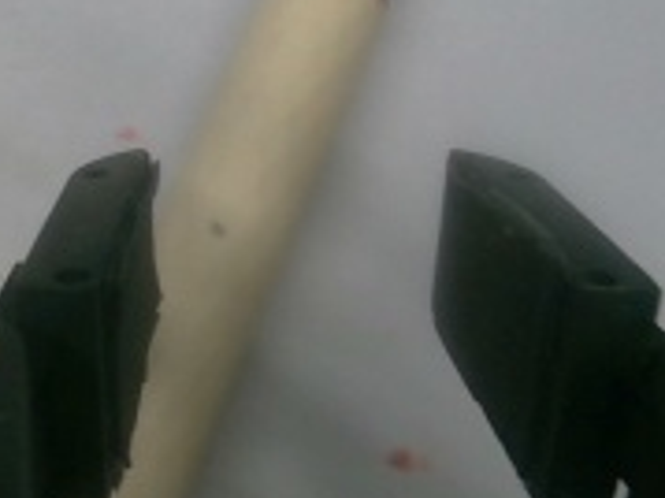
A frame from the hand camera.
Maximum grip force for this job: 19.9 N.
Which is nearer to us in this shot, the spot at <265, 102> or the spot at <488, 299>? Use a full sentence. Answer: Of the spot at <265, 102> and the spot at <488, 299>, the one in front from the camera's view is the spot at <488, 299>.
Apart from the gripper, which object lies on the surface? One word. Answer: Rod
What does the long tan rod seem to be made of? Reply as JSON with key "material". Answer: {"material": "wood"}
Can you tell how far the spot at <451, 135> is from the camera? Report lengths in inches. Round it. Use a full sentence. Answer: In this image, the depth of the spot at <451, 135> is roughly 7 inches.
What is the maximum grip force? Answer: The maximum grip force is 19.9 N.
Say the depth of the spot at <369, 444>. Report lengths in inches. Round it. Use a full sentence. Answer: The spot at <369, 444> has a depth from the camera of 6 inches.
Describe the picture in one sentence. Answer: Two dark gripper fingers are open above a pale surface with small reddish marks, with a blurry tan rod running diagonally across it.
